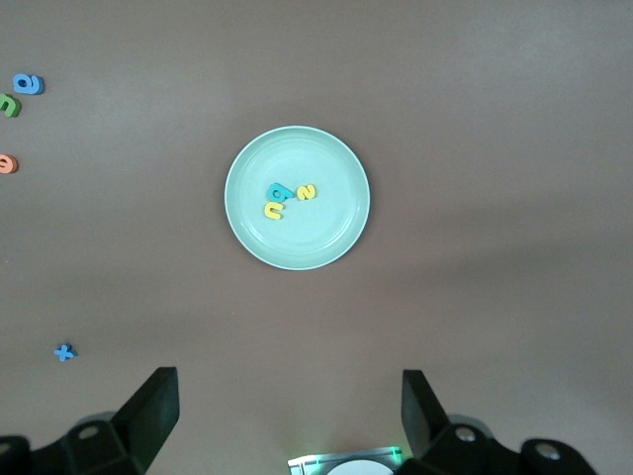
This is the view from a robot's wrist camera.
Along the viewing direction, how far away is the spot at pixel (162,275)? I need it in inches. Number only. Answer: 22.7
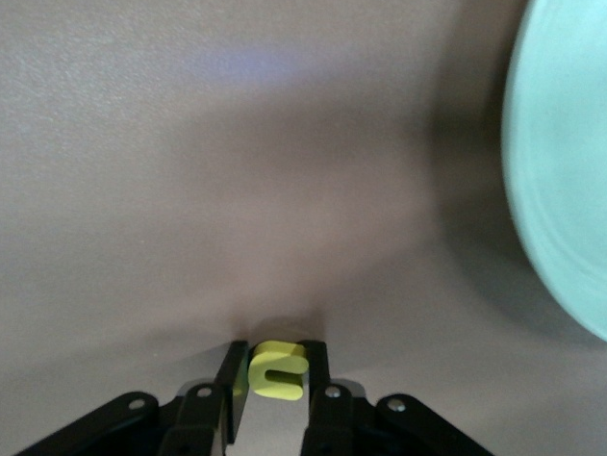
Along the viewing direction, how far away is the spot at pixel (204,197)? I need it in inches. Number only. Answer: 5.3
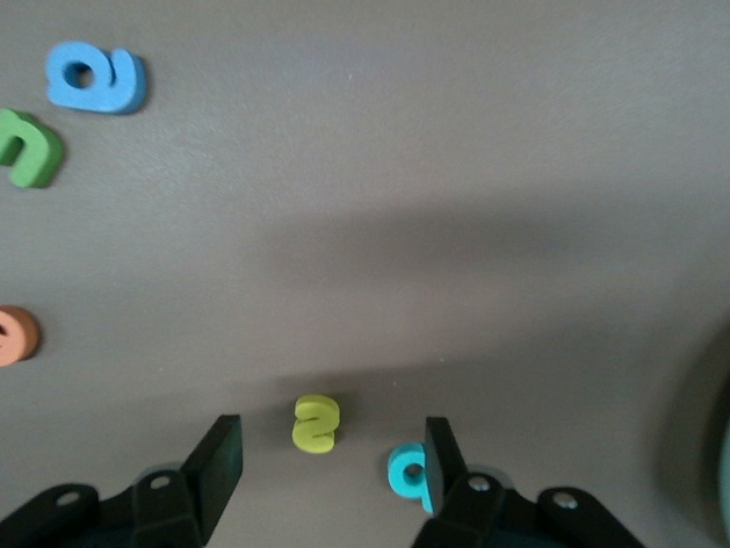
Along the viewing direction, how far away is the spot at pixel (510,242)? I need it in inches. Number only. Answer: 7.6
